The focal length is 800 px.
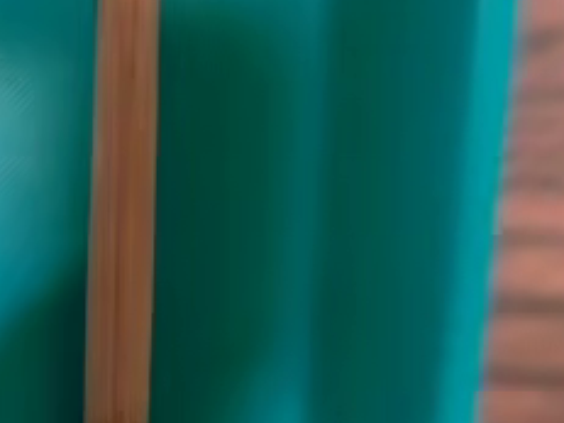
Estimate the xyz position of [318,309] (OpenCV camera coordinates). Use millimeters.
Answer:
(4, 11, 94)

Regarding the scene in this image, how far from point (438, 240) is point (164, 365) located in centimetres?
3.5

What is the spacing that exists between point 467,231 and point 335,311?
0.066 feet

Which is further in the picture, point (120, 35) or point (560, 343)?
point (560, 343)

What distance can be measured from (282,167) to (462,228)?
2.2cm

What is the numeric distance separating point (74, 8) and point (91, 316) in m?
0.035

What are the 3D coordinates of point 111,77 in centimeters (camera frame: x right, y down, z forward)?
(-1.8, -1.5, 8.4)

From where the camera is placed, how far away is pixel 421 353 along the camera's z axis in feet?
0.266

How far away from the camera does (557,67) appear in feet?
0.325

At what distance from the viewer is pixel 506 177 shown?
101mm

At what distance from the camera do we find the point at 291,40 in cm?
8.8

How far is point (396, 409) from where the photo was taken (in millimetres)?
85

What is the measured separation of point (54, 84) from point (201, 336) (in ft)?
0.110

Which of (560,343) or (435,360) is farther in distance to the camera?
(560,343)

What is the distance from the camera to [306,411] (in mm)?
97

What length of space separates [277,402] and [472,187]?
0.037 m

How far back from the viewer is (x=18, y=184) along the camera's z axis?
8.6 cm

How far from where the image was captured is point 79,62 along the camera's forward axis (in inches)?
3.29

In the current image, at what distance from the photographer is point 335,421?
0.305ft

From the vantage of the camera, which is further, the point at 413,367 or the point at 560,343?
the point at 560,343

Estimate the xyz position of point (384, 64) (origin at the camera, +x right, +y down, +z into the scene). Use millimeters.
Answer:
(10, -14, 82)
